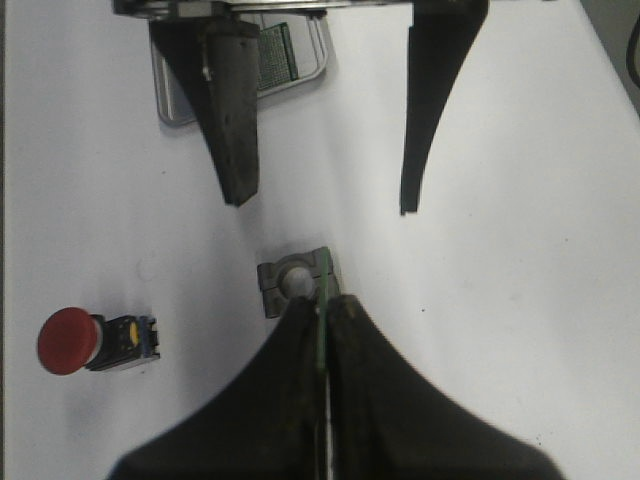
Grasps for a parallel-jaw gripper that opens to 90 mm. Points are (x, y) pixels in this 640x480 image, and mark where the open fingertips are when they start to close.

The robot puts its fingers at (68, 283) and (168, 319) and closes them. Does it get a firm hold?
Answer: No

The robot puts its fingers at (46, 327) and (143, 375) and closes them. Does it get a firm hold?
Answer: Yes

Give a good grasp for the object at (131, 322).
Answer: [[90, 392], [108, 295]]

